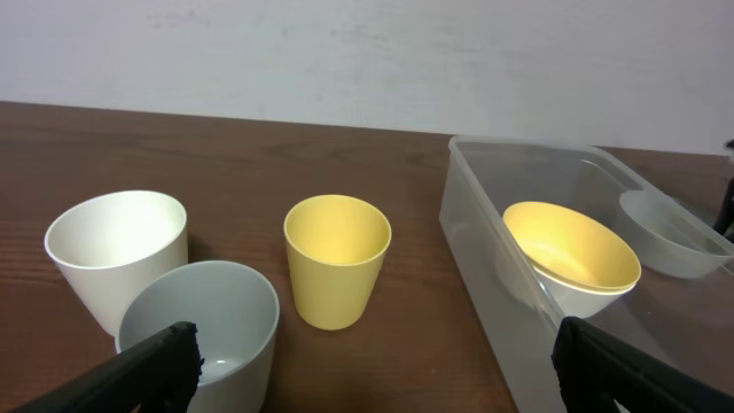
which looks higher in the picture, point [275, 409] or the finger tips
In the picture, the finger tips appear higher than point [275, 409].
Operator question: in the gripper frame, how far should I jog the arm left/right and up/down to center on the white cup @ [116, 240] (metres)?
Aligning the claw with the white cup @ [116, 240] in the gripper's own frame takes 0.182 metres left and 0.066 metres down.
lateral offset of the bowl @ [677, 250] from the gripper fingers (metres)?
From here, 0.256 metres right.
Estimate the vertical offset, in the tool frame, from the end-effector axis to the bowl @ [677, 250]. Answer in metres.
The up/down move of the end effector in its own frame that lines it up with the bowl @ [677, 250] is 0.095 metres down.
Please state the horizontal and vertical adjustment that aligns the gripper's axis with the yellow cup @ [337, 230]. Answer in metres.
Move the gripper 0.026 metres left and 0.077 metres down.
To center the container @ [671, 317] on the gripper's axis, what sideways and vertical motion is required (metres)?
The sideways and vertical offset from the gripper's axis to the container @ [671, 317] is 0.263 metres right and 0.154 metres down.
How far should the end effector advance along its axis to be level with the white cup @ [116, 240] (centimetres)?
15.7 centimetres.
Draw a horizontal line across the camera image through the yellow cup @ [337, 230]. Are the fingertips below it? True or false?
True.
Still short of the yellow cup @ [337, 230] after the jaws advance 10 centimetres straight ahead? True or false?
true
